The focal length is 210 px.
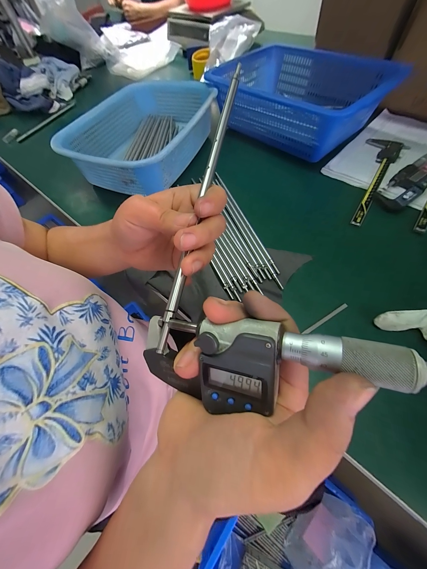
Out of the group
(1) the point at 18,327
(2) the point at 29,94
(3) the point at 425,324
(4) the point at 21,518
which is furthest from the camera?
(2) the point at 29,94

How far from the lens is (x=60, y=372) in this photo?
153 millimetres

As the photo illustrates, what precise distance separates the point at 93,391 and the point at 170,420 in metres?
0.085

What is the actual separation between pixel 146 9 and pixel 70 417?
157.7 centimetres

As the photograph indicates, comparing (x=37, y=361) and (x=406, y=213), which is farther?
(x=406, y=213)

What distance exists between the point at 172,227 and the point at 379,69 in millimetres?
605

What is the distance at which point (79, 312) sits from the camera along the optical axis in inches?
7.41

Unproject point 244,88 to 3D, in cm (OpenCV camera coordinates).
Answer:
(6.0, -38.1, 40.5)

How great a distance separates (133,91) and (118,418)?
26.45 inches

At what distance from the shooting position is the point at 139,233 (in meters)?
0.168

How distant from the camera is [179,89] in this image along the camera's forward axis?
0.495 metres

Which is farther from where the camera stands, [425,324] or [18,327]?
[425,324]

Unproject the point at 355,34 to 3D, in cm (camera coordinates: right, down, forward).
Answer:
(41.2, -72.8, 60.5)

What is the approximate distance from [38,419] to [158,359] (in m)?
0.082

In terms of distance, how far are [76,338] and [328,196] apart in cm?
50.2

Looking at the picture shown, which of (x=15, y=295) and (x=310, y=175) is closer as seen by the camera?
(x=15, y=295)

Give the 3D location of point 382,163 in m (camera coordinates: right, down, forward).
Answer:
(0.340, -0.243, 0.417)

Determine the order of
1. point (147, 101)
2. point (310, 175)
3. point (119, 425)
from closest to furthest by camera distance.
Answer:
1. point (119, 425)
2. point (310, 175)
3. point (147, 101)

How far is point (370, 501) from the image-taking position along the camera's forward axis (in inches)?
26.06

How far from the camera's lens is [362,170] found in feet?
1.382

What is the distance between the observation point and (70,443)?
139 mm

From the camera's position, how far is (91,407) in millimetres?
160

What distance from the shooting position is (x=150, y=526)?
110 mm
